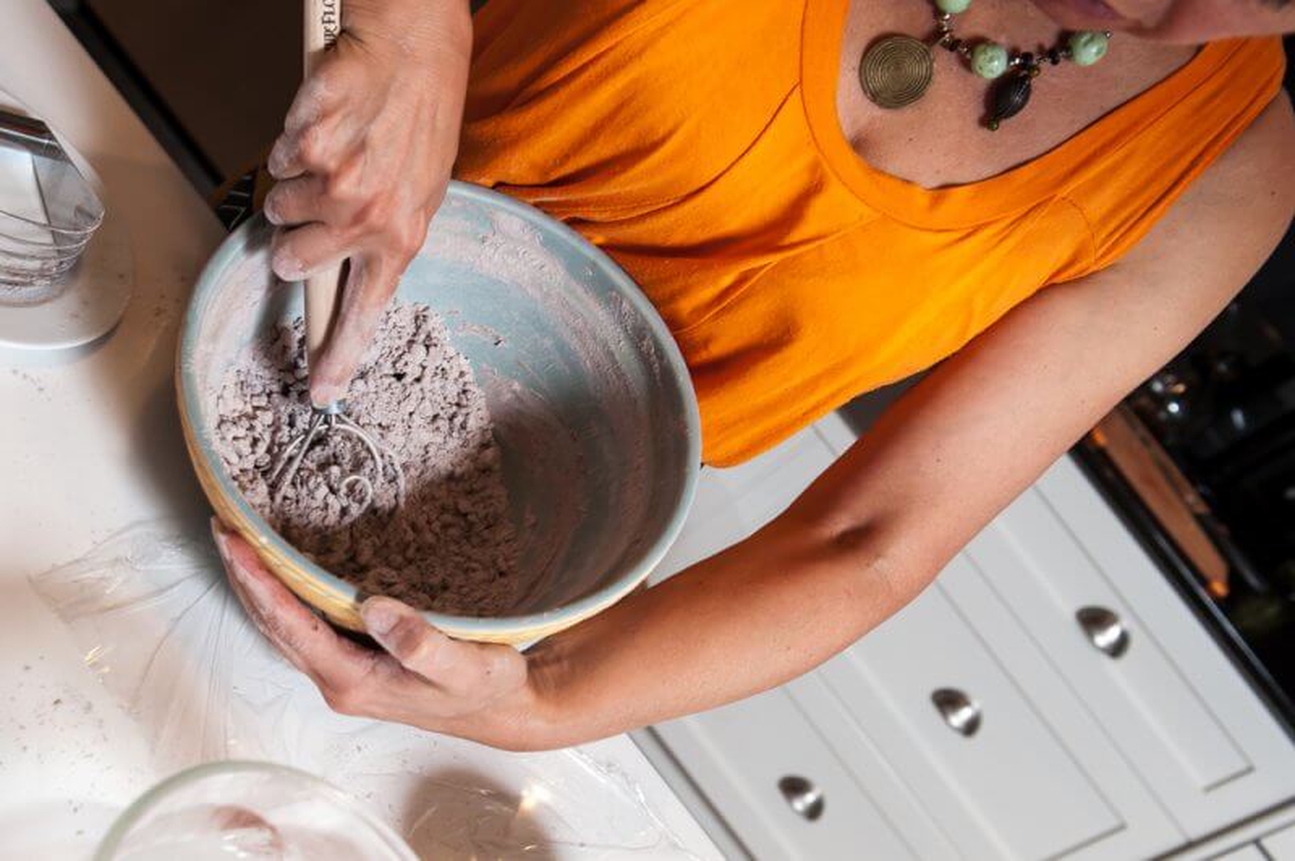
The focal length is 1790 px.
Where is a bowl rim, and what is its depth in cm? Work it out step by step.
Location: (455, 622)
Edges: (178, 355), (698, 476)
Size in pixels = √((698 - 178)² + (476 - 355)²) = 534 px
Real size ≈ 26.5 cm
Depth = focal length × real size / size in pixels = 1790 × 26.5 / 534 = 88.8 cm
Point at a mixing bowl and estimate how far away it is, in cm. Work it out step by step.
Location: (536, 387)
Edges: (191, 300), (696, 475)
Size in pixels = √((696 - 191)² + (475 - 300)²) = 534 px
Real size ≈ 30.0 cm
Depth = focal length × real size / size in pixels = 1790 × 30.0 / 534 = 100.6 cm
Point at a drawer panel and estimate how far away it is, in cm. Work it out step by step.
Location: (1129, 675)
Edges: (996, 520), (1222, 782)
Size in pixels = √((1222 - 996)² + (782 - 520)²) = 346 px
Real size ≈ 35.7 cm
Depth = focal length × real size / size in pixels = 1790 × 35.7 / 346 = 184.7 cm
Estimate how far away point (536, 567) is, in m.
0.989
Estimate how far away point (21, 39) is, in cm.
103.9
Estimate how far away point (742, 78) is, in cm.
111.2
